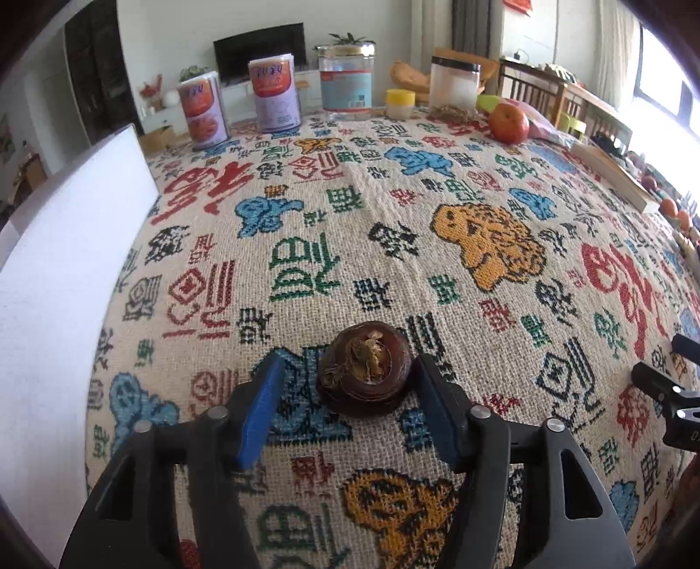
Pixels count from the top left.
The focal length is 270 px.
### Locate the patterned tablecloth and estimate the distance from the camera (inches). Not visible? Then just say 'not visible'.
(394, 210), 7.8 inches

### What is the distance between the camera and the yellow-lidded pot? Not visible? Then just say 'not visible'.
~13.5 inches.

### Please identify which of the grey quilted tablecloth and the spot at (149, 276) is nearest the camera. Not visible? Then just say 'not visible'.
not visible

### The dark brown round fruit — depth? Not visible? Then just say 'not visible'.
~3.9 inches.

